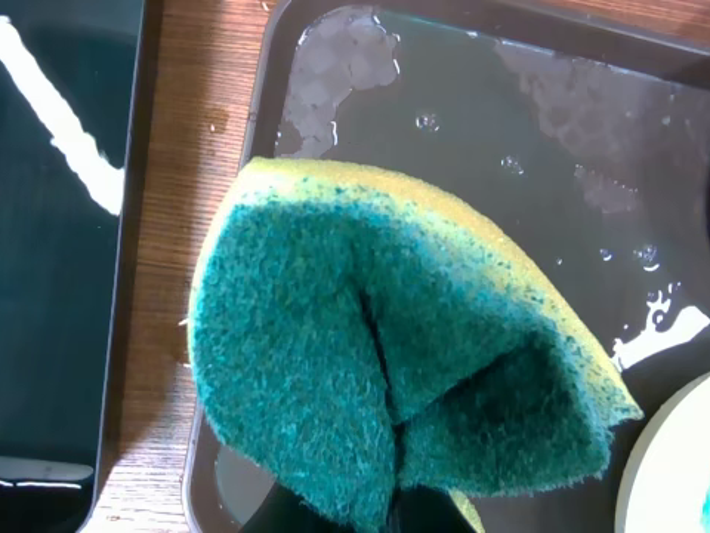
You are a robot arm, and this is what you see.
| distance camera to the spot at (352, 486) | 0.07 m. |
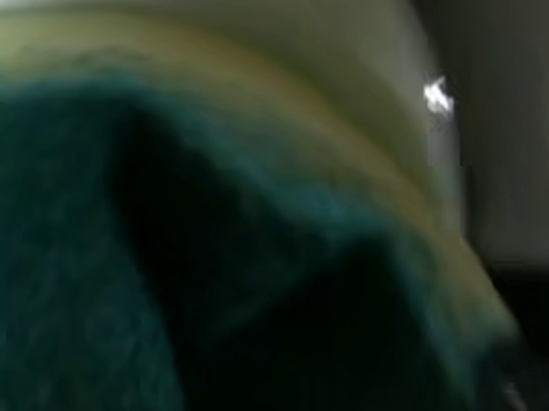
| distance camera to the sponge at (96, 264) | 0.08 m. |
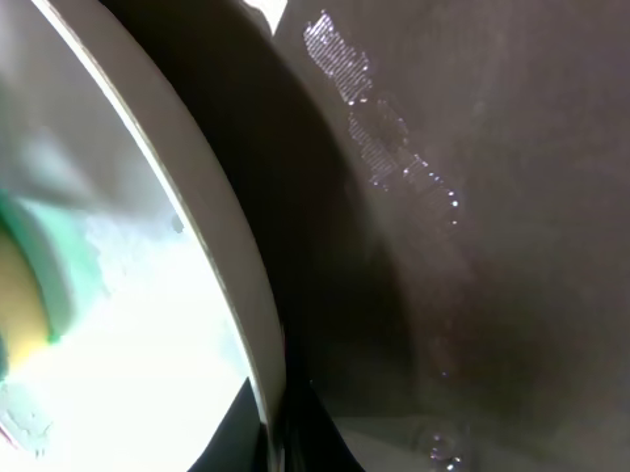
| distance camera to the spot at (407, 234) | 0.07 m. |
